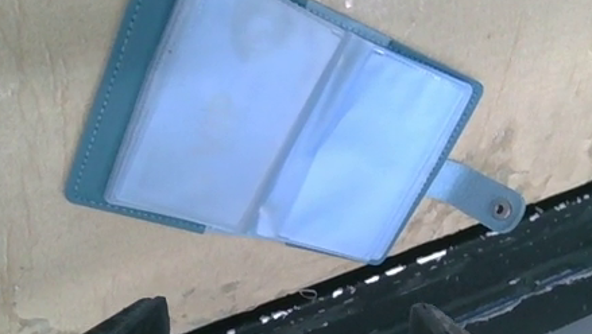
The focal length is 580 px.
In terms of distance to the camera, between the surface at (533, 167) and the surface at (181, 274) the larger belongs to the surface at (533, 167).
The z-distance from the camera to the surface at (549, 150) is 0.314m.
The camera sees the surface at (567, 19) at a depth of 0.274m.
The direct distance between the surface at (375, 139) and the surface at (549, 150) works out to 0.125m.
